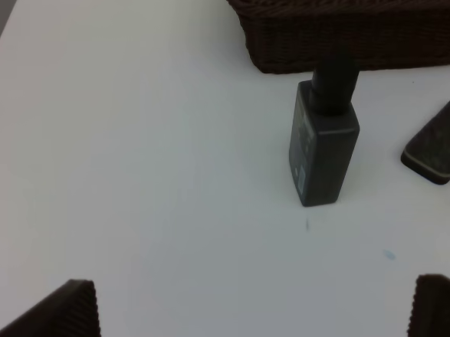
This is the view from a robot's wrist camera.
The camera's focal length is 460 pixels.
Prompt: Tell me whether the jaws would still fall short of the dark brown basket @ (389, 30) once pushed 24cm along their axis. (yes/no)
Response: Yes

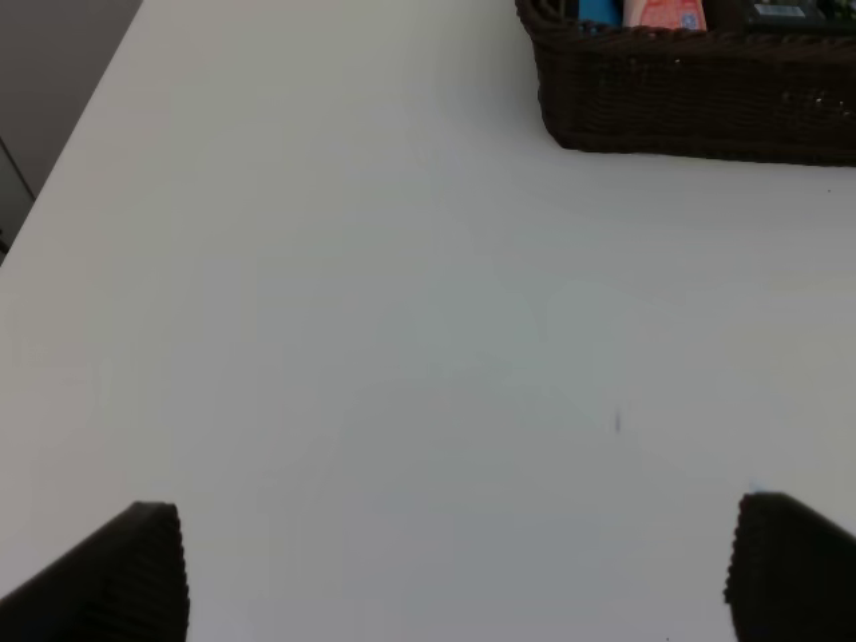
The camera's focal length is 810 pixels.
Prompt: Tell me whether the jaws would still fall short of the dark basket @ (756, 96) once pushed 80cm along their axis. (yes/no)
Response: No

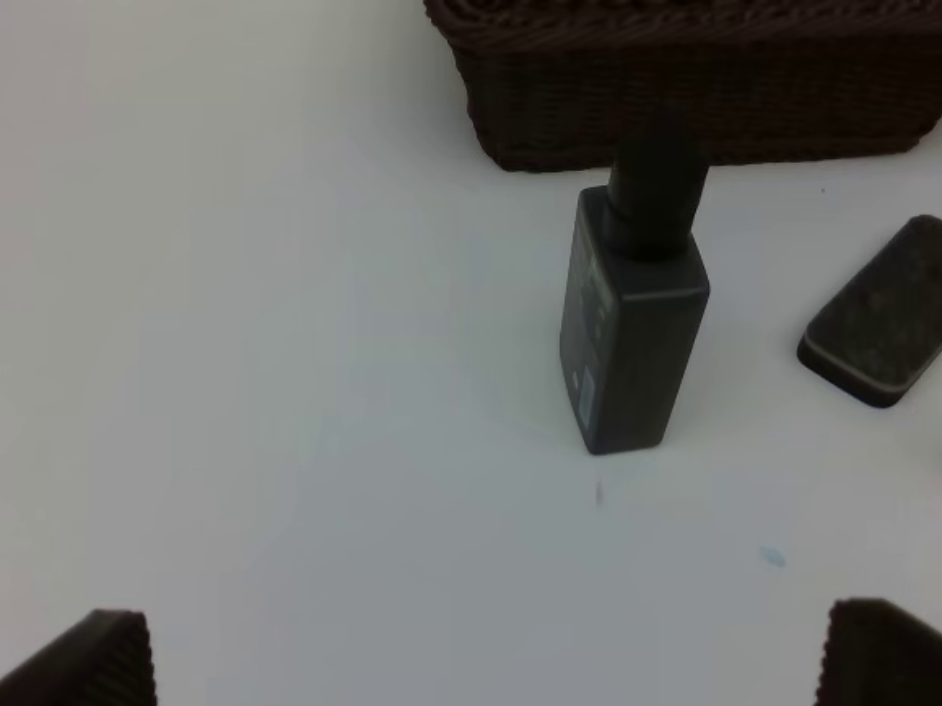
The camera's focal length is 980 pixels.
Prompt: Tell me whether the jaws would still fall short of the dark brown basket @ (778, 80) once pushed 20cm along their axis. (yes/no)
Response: Yes

